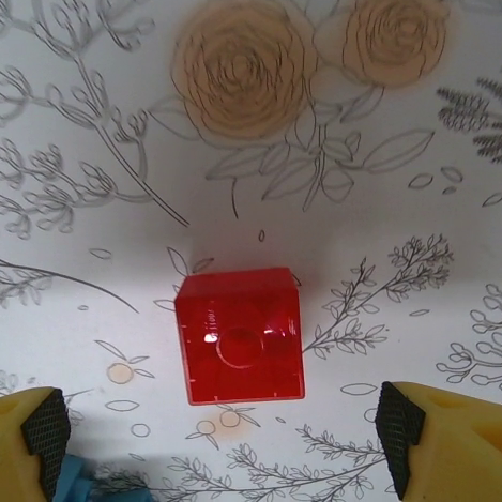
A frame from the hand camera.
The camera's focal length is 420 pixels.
<question>How far ahead of the fingertips is the red lego at x=239, y=317, measured along the gripper's pointing direction (millimetres)?</question>
<answer>In the gripper's forward direction, the gap from the tips to the red lego at x=239, y=317 measures 19 mm.</answer>
<question>You're looking through the wrist camera. How would you move to aim straight at the red lego at x=239, y=317 (millimetres)?</question>
<answer>For the TCP to aim directly at the red lego at x=239, y=317, the required in-plane correction is 5 mm to the right and 10 mm up.</answer>
<question>to point at the blue lego at x=75, y=483 how must the gripper move in left right and up down
Use millimetres.</question>
<answer>You point straight at the blue lego at x=75, y=483 after moving 50 mm to the left and 65 mm down.</answer>
<question>What's the approach distance from the fingertips to the blue lego at x=75, y=483 (millimetres)?</question>
<answer>Projected onto the approach axis, the distance from the fingertips to the blue lego at x=75, y=483 comes to 27 mm.</answer>
